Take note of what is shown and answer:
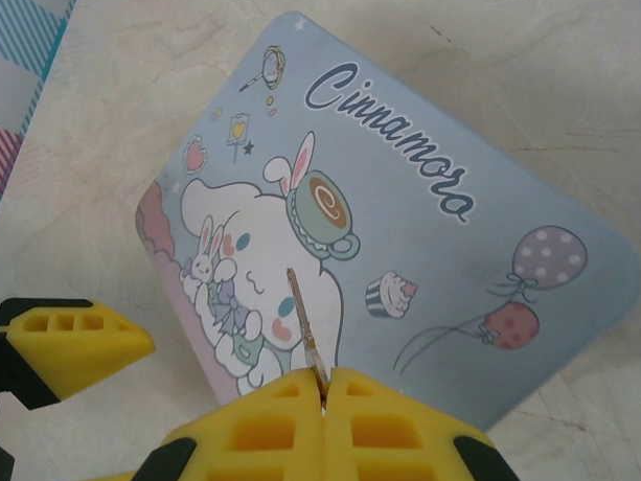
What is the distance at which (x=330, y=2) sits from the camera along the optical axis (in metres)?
0.273

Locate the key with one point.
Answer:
(305, 331)

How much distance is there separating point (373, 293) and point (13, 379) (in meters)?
0.189

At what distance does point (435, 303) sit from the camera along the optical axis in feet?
0.385

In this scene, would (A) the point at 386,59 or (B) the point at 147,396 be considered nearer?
(A) the point at 386,59

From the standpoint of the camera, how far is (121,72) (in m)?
0.412

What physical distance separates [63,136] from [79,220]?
12.9 centimetres

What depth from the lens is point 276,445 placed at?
7.4 centimetres

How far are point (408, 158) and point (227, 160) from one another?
3.31 inches

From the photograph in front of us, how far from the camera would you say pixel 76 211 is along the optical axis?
0.398 metres

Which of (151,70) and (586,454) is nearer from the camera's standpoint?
(586,454)

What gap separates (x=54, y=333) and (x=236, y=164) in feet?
0.393

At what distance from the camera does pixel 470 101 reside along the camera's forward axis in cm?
20.5

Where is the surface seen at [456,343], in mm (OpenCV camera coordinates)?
(37, 28, 112)

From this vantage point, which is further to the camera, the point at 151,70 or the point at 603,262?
the point at 151,70

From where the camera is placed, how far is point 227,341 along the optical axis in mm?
157

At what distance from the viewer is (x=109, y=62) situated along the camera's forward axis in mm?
432

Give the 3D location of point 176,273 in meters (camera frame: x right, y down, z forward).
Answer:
(-0.064, 0.015, 0.182)
